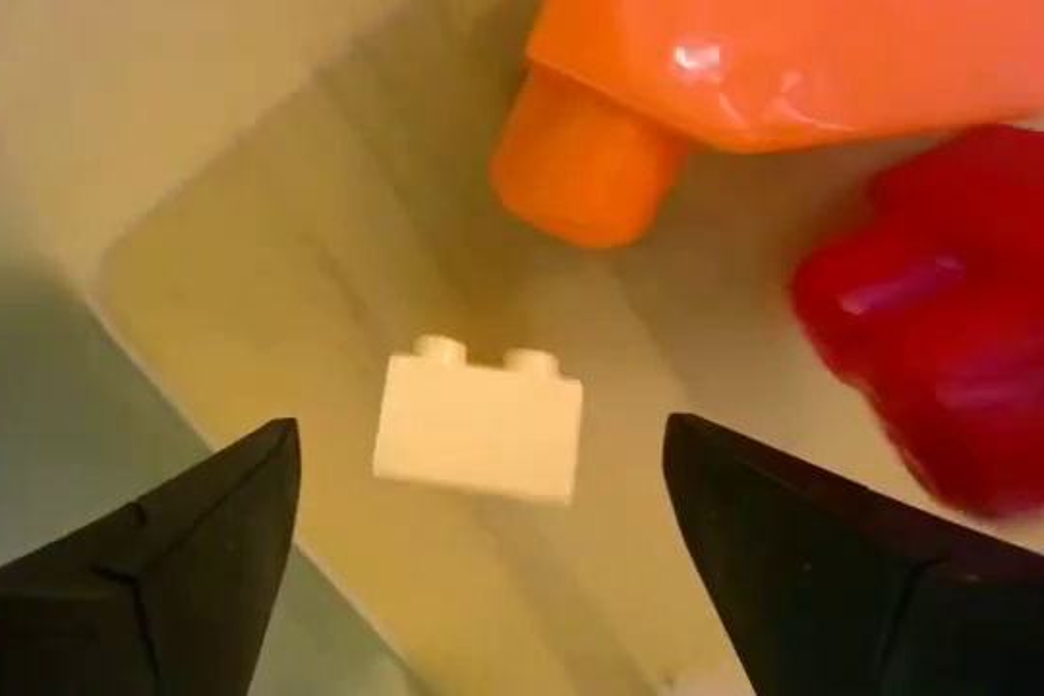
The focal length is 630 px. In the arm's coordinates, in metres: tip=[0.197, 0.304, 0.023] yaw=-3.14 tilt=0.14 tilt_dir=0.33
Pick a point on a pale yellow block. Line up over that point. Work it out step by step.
Pale yellow block: pixel (476, 418)
Where the gripper would land: (499, 452)
Error right in the image ≈ -0.004 m
Error up in the image ≈ 0.011 m
Image right, in the arm's axes = (cos(yaw), sin(yaw)) = (cos(-3.14), sin(-3.14)) = (-1.000, -0.002)
Image up, in the arm's axes = (-sin(yaw), cos(yaw)) = (0.002, -1.000)
Move = error right * image right + error up * image up = -0.004 * (-1.000, -0.002) + 0.011 * (0.002, -1.000) = (0.004, -0.011) m
New position = tip + move = (0.197, 0.304) + (0.004, -0.011) = (0.201, 0.293) m
Length of the move = sqrt(0.004^2 + (-0.011)^2) = 0.012 m
Lined up already (within 0.02 m)? 0.012 < 0.02, so yes
